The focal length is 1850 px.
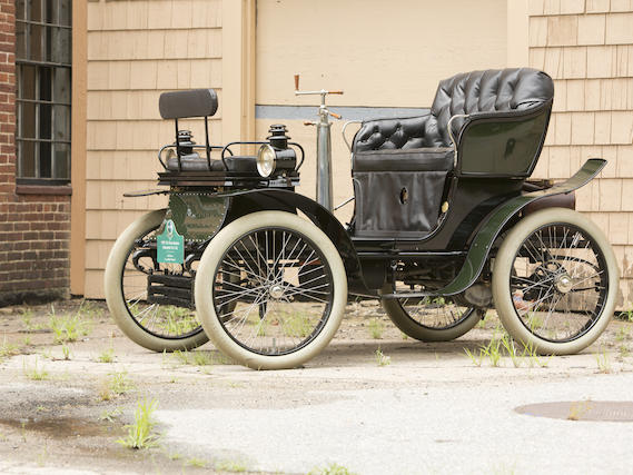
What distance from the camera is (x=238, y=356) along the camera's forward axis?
33.0 feet

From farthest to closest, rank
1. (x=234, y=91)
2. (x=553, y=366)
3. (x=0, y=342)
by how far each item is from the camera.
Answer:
(x=234, y=91) > (x=0, y=342) > (x=553, y=366)

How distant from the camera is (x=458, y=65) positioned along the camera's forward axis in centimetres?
1537

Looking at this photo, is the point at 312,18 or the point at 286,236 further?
the point at 312,18

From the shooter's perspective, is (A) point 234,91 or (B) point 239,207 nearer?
(B) point 239,207

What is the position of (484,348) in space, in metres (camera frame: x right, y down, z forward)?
(1.05, 0.70, 11.59)

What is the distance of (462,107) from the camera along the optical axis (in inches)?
471

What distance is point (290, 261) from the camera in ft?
36.3

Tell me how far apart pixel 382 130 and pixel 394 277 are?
4.19 feet

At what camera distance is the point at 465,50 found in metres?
15.4

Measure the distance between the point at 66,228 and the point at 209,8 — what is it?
8.08ft

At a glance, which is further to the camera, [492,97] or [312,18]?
[312,18]

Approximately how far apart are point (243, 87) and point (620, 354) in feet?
17.8

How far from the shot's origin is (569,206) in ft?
38.3

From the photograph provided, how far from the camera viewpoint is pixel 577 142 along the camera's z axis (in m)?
14.7

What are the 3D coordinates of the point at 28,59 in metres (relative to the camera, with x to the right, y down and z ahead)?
(-2.57, -1.59, 16.52)

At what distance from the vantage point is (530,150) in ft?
36.4

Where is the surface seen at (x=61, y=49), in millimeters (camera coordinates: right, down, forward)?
(-2318, -1710, 16813)

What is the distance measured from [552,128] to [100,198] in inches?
163

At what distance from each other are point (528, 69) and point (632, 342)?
2205 mm

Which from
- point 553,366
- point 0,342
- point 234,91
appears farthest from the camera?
point 234,91

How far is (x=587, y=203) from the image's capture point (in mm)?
14725

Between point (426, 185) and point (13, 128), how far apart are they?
19.4ft
